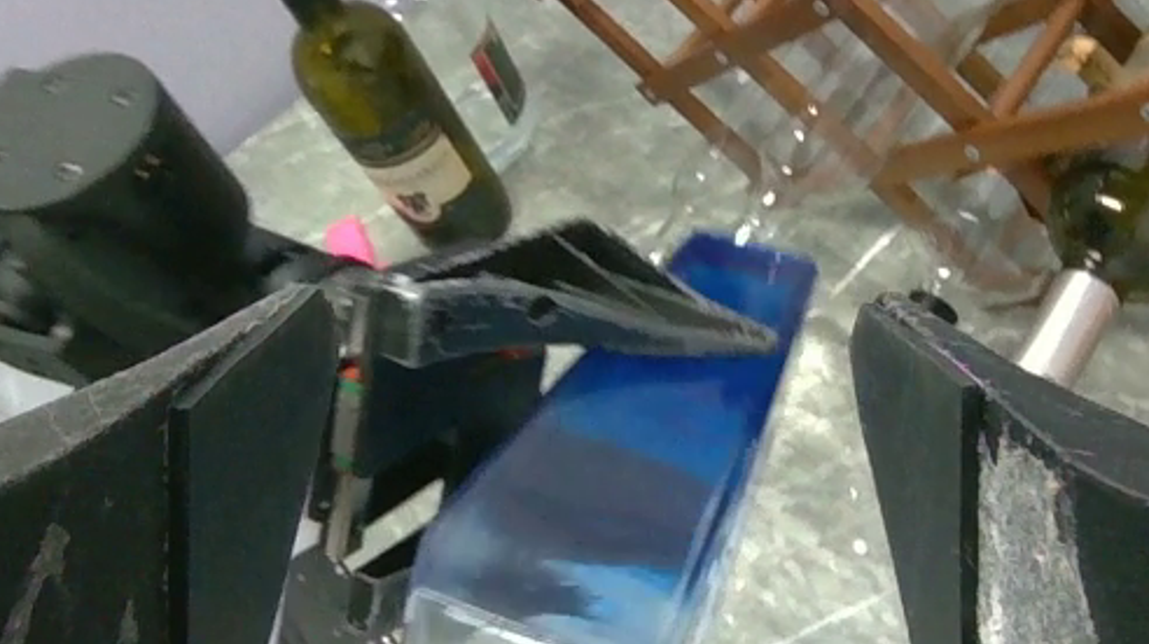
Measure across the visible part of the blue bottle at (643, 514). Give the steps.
True size ≈ 6.5 cm
Endpoints: (486, 466), (734, 542)
Size in the image = √((734 − 486)² + (542 − 466)²) = 259 px
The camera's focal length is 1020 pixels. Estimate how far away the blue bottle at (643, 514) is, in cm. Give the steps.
Distance from the camera = focal length × true size / size in the image = 1020 × 6.5 / 259 = 25.6 cm
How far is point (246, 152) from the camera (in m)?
0.888
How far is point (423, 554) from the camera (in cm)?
24.4
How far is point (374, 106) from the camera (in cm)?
62.3
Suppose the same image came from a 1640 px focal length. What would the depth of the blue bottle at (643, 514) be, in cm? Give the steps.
Distance from the camera = focal length × true size / size in the image = 1640 × 6.5 / 259 = 41.2 cm
